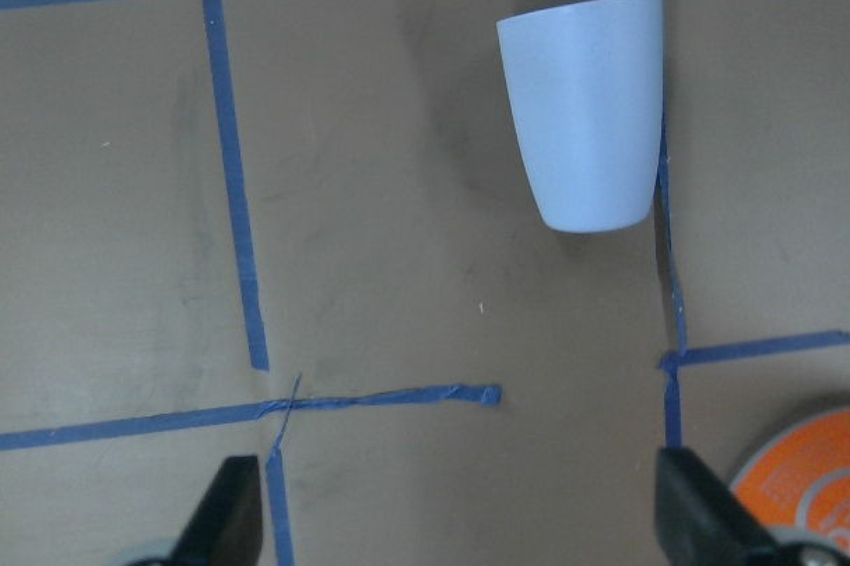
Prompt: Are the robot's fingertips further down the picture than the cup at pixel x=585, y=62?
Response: yes

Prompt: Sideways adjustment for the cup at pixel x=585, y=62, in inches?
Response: right: 2.6 inches

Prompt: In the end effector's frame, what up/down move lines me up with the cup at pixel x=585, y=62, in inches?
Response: up: 4.7 inches

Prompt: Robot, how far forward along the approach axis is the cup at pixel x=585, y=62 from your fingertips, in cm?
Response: 14.1 centimeters

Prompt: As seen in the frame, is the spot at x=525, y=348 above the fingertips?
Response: yes

